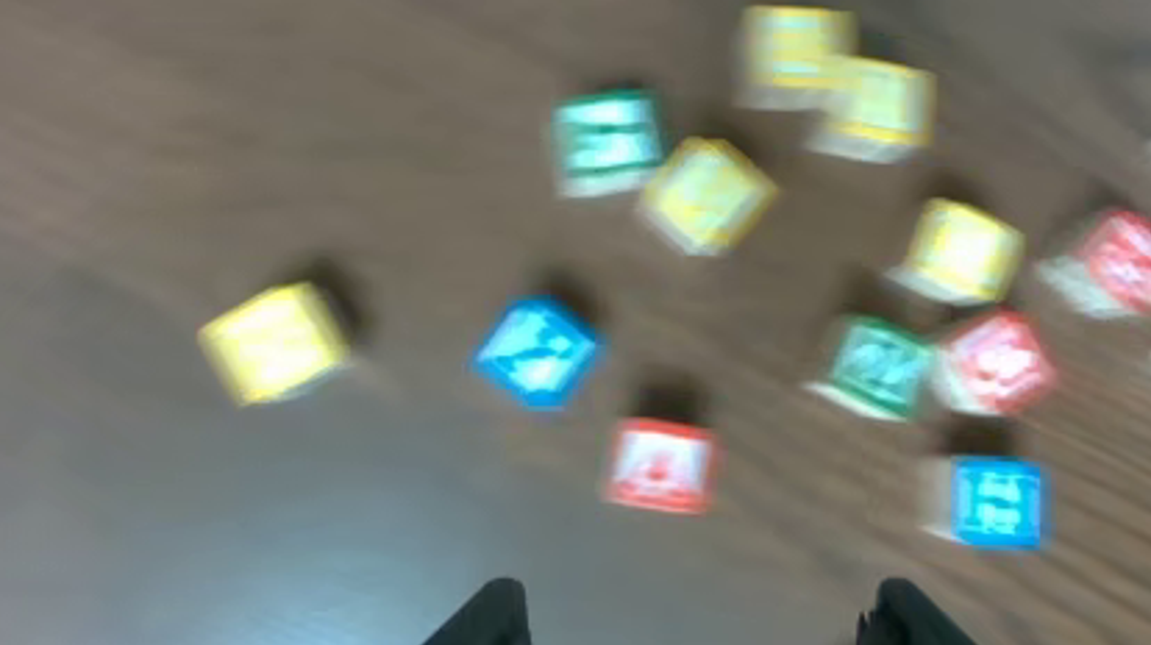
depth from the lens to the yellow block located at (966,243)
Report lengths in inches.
13.4 inches
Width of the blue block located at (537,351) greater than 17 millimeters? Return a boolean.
True
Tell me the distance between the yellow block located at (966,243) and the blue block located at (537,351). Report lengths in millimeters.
164 millimeters
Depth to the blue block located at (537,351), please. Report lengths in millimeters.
315 millimeters
